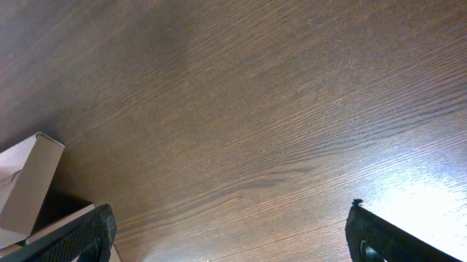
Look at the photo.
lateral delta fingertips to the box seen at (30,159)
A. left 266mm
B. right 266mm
A

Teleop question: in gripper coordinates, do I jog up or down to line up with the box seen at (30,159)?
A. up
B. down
B

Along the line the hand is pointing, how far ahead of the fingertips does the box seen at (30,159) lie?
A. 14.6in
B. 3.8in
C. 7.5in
C

